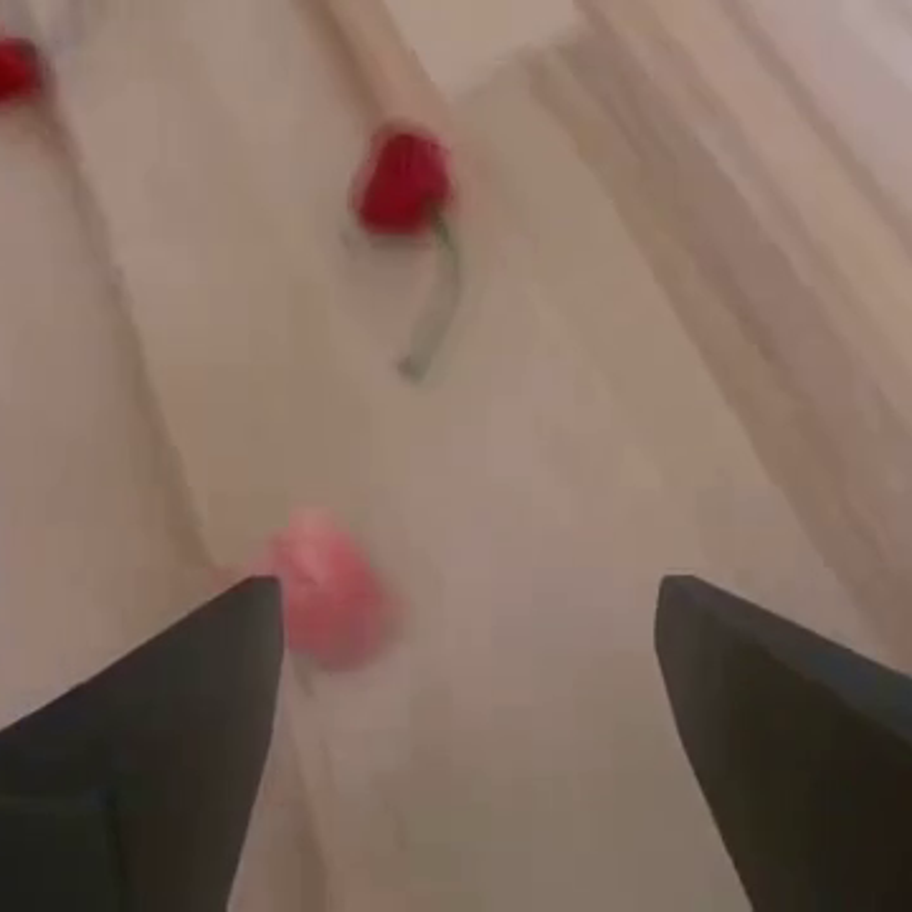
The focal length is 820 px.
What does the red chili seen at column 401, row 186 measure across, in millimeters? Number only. 21
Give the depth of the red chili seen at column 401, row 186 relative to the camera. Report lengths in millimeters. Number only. 179
